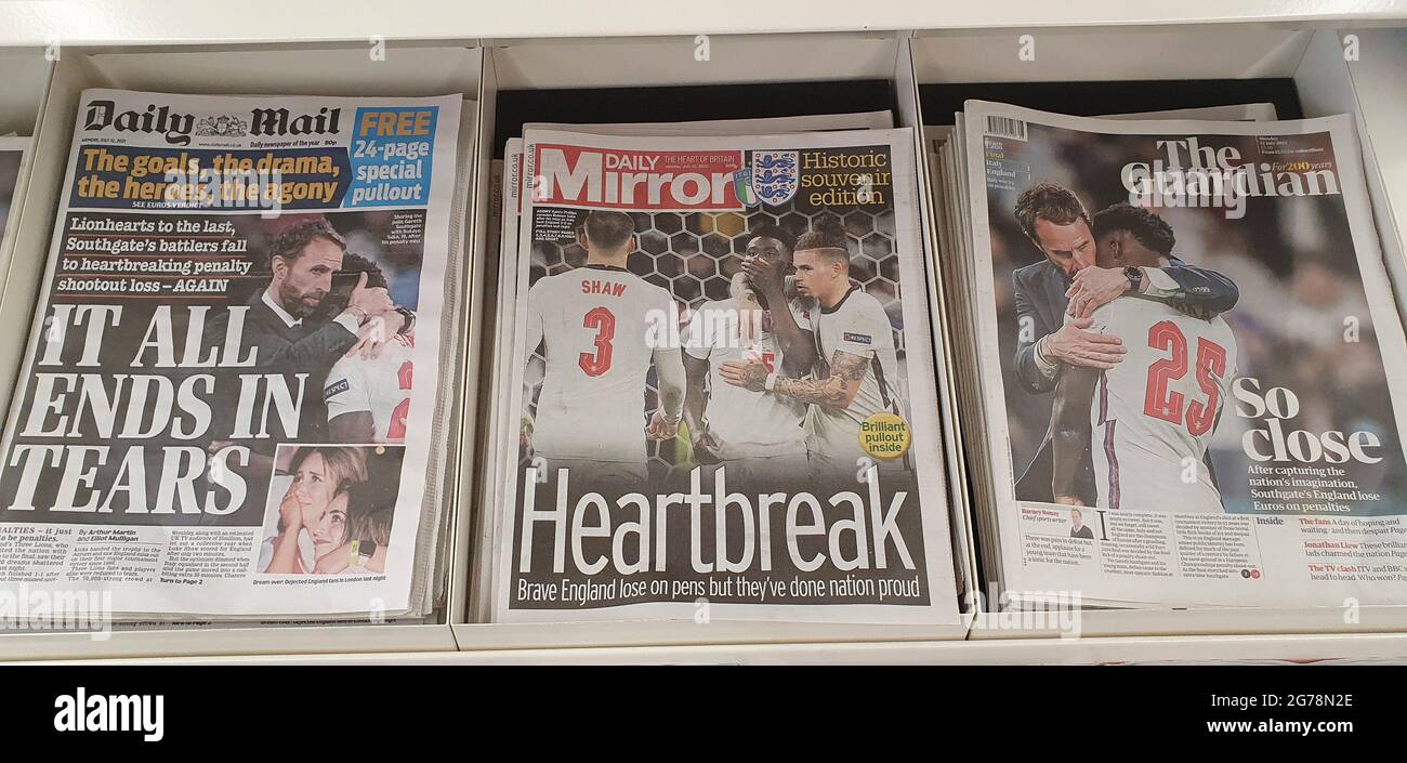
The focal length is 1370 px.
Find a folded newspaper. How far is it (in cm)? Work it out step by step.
Position in the image: (715, 384)
Opposite edges: (681, 140), (753, 617)
Size in the image = √((753 − 681)² + (617 − 140)²) = 482 px
Real size ≈ 33.0 cm
Distance from the camera = focal length × real size / size in the image = 1370 × 33.0 / 482 = 93.8 cm
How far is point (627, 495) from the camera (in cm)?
90.0
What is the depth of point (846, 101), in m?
1.080
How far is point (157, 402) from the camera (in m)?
0.922
